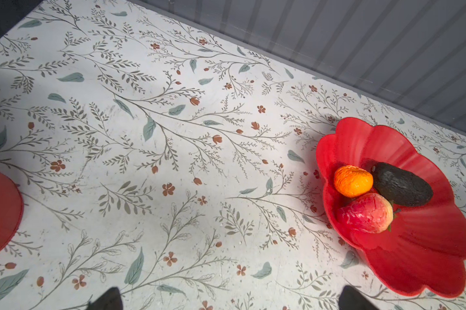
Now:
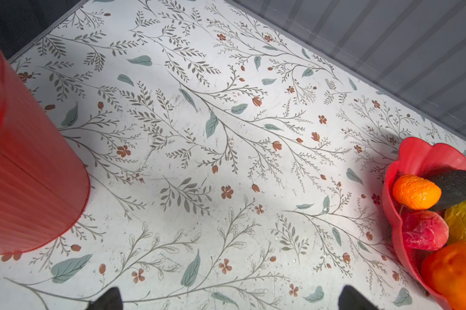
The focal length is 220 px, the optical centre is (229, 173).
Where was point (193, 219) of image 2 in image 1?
[135, 220]
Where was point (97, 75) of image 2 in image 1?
[26, 97]
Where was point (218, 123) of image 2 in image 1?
[156, 126]
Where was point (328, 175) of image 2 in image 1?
[270, 159]
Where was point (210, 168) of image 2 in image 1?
[150, 169]
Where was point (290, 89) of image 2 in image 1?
[227, 85]
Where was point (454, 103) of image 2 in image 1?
[384, 78]
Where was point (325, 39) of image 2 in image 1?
[259, 35]
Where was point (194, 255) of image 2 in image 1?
[137, 253]
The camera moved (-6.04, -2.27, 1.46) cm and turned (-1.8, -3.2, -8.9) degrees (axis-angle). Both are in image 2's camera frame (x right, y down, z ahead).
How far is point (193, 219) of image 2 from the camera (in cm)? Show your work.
Match in image 1: (135, 220)
Lens distortion: small
Without the rotation = (135, 220) rotated by (1.8, 3.2, 8.9) degrees = (144, 198)
Parallax in x = 144 − 193 = -49 px
Pixels from centre = 144 − 229 = -85 px
Depth = (focal length × move right − pixels from centre × move ahead) / parallax = (220 × (-6.04) − (-85) × 1.46) / (-49) = (-1328.8 − (-124.1)) / (-49) = -1204.7 / (-49) = 24.6 cm
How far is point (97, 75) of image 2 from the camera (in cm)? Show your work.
Match in image 1: (26, 97)
Lens distortion: small, but non-square pixels can throw off triangulation
Depth by eye ≈ 27.8 cm
